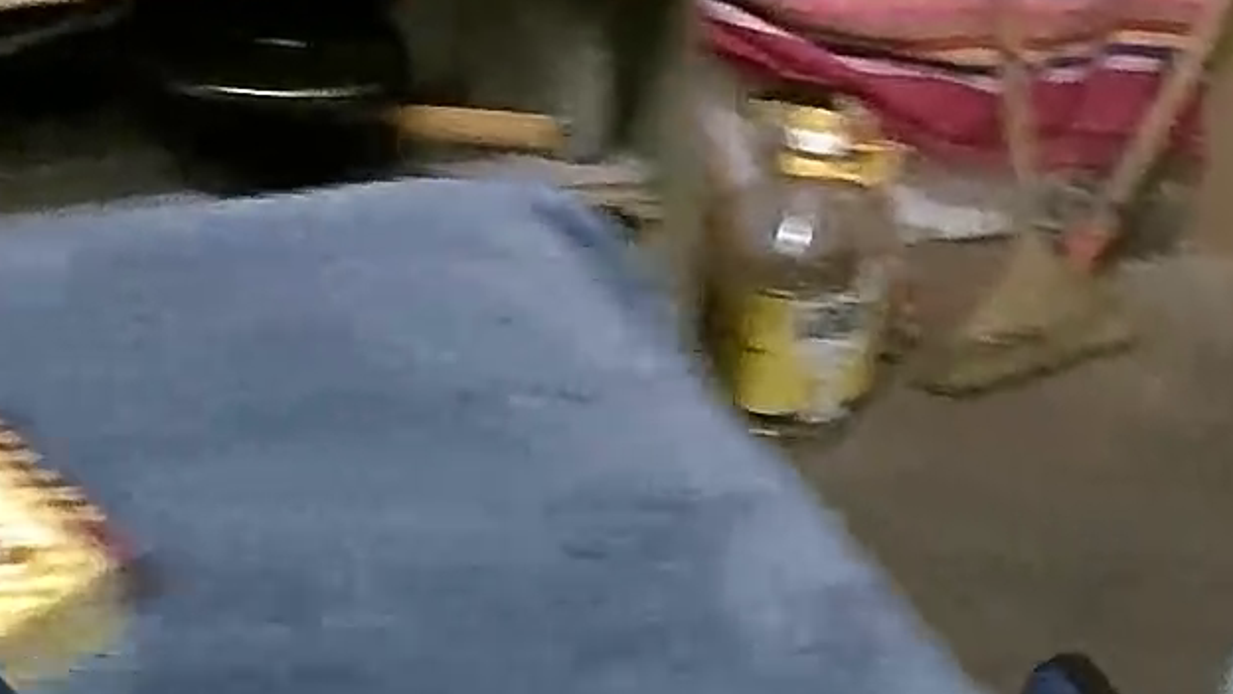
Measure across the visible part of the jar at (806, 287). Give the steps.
Physical span: about 32.0 cm
Edge pixels: (793, 433), (823, 106)
Apparent span = sqrt((823 - 793)^2 + (433 - 106)^2) = 328 px
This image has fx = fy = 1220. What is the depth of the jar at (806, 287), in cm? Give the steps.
Distance from the camera = focal length * physical span / apparent span = 1220 * 32.0 / 328 = 119.0 cm
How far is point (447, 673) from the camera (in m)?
0.275
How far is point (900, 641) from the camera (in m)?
0.286
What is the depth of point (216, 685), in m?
0.272
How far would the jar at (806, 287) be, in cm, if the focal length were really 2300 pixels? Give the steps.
Distance from the camera = focal length * physical span / apparent span = 2300 * 32.0 / 328 = 224.4 cm
